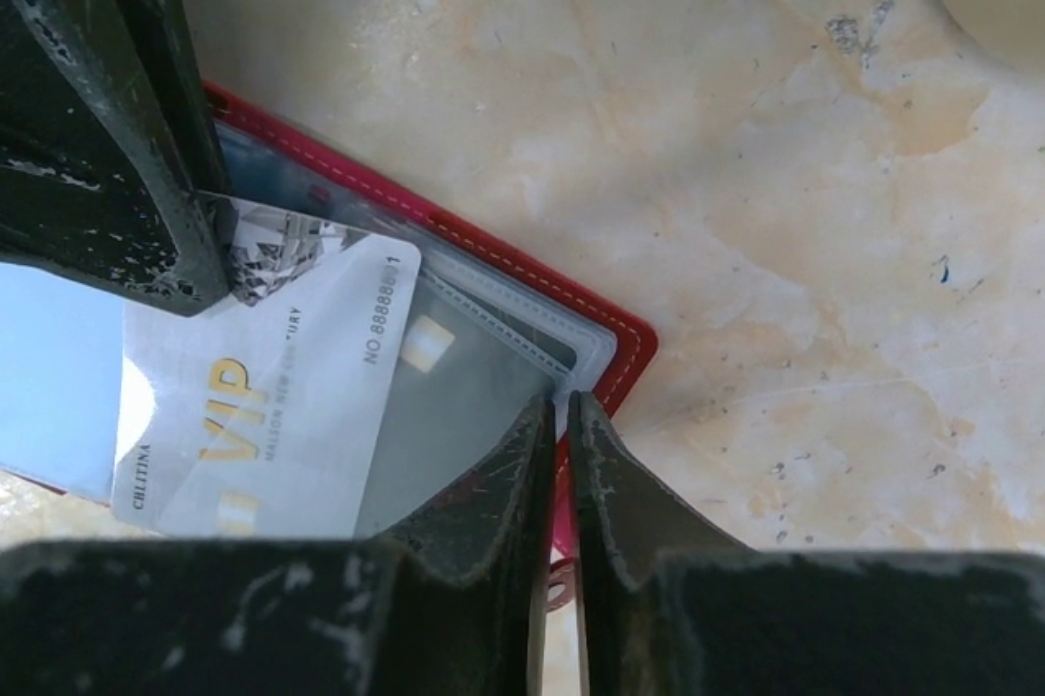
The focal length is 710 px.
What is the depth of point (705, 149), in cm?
14.7
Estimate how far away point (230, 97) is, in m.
0.14
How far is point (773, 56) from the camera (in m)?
0.14
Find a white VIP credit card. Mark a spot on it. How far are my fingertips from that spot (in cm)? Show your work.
Where the fingertips would meet: at (561, 405), depth ≈ 14.9 cm
White VIP credit card: at (254, 377), depth ≈ 14.4 cm
Ahead = object depth − fingertip depth = 14.4 − 14.9 = -0.5 cm
Right of the fingertips ≈ -6.2 cm
Down from the fingertips ≈ -0.6 cm
Distance = √(ahead² + right² + down²) = √((-0.5)² + (-6.2)² + (-0.6)²) = 6.2 cm
